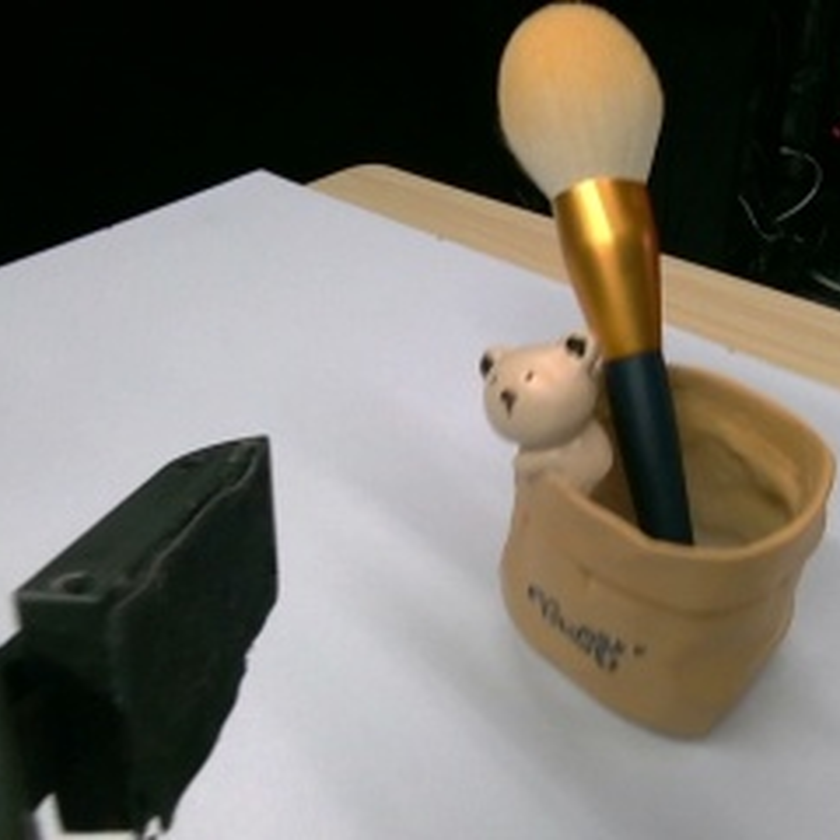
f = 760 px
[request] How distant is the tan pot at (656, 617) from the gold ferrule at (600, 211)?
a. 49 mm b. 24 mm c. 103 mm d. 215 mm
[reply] c
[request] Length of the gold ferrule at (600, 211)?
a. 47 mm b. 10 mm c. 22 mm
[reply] a
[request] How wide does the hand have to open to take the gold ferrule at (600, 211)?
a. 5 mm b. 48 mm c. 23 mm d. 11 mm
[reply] c
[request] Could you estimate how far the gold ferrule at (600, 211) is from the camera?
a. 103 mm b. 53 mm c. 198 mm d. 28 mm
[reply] c
